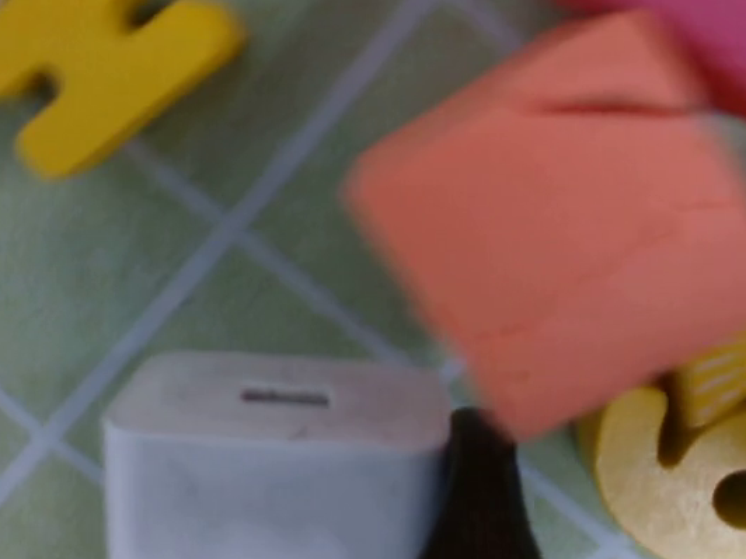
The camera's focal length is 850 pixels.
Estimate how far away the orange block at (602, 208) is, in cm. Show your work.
Physical span ≈ 3.5 cm
Endpoints: (428, 322), (713, 137)
Apparent span = √((713 − 428)² + (322 − 137)²) = 340 px
Depth = focal length × physical span / apparent span = 850 × 3.5 / 340 = 8.8 cm
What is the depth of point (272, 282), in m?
0.13
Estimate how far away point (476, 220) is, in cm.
9.1
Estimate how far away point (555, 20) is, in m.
0.12
